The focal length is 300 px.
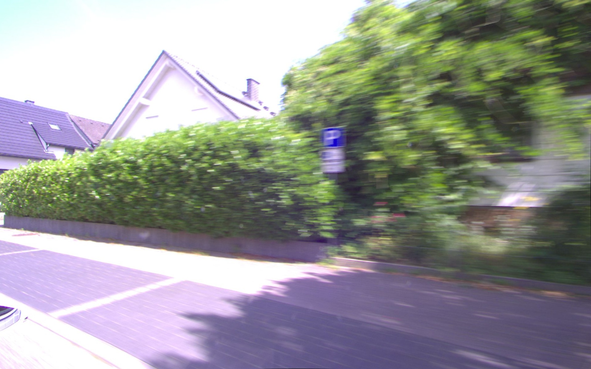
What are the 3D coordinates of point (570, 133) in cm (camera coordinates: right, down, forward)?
(552, -109, 608)

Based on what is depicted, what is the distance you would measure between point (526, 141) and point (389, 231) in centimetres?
402

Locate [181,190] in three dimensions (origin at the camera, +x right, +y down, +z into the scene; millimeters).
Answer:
(-2851, 7, 7533)

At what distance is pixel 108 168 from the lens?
8726 mm

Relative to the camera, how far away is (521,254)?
528 cm

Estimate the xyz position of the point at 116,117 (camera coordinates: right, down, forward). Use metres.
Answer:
(-9.95, -3.88, 16.79)

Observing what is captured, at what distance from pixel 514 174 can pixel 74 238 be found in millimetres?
12638

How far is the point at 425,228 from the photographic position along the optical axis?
221 inches

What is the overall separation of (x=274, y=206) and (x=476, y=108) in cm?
477

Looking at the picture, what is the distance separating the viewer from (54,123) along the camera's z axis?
29.7 m

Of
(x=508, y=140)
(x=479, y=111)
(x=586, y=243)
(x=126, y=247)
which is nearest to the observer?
(x=586, y=243)

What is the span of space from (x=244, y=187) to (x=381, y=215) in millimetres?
2936

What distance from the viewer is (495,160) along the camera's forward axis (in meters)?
7.15

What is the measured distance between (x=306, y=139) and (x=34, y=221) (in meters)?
12.4

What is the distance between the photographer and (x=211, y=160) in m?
7.00

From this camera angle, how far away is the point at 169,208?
7952mm

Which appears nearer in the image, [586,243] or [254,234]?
[586,243]

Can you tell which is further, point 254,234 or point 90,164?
point 90,164

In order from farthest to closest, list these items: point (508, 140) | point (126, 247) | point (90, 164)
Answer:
1. point (90, 164)
2. point (126, 247)
3. point (508, 140)

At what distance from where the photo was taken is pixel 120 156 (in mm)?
8494

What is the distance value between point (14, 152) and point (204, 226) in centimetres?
2671

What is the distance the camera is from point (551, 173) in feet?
21.6
